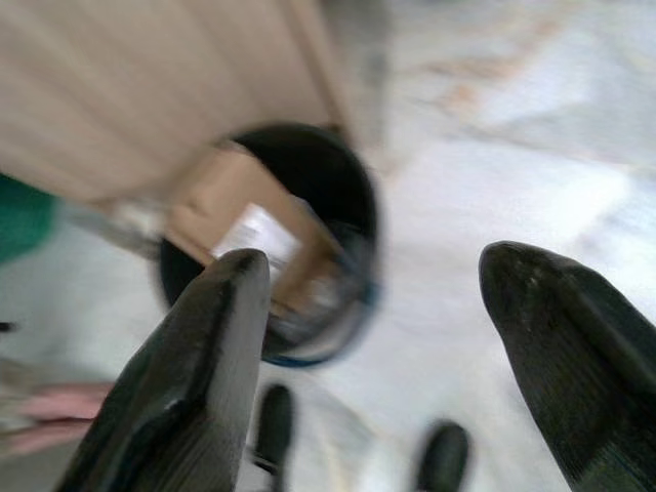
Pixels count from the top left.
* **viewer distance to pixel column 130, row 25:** 485 mm
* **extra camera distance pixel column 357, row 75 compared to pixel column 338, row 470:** 229 mm
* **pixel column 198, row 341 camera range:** 62 mm
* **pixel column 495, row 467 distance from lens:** 601 mm
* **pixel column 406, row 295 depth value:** 705 mm
